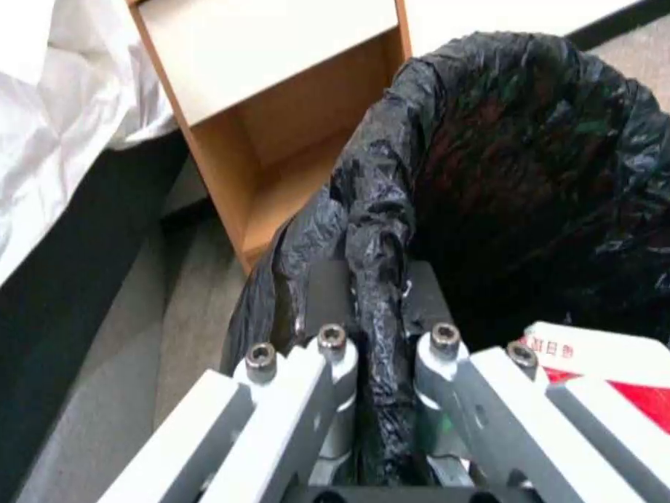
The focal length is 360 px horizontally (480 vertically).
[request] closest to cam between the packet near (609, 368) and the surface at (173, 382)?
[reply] packet near (609, 368)
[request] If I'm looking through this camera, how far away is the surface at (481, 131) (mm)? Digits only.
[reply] 170
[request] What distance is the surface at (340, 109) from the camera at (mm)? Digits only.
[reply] 921
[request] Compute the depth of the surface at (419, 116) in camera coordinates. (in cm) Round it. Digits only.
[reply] 14
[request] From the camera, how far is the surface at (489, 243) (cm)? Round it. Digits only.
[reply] 21
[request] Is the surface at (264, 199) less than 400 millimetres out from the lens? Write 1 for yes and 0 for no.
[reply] 0
